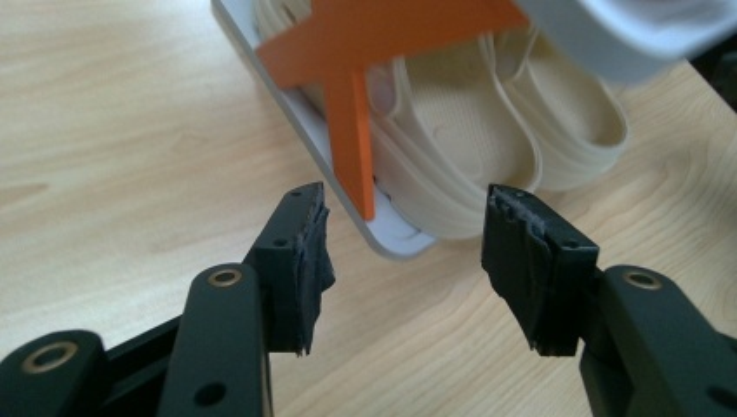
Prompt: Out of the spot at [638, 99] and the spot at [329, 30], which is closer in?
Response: spot at [329, 30]

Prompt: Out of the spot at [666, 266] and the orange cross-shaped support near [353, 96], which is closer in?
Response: orange cross-shaped support near [353, 96]

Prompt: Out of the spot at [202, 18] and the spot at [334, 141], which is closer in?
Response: spot at [334, 141]

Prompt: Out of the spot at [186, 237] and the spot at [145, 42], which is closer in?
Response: spot at [186, 237]

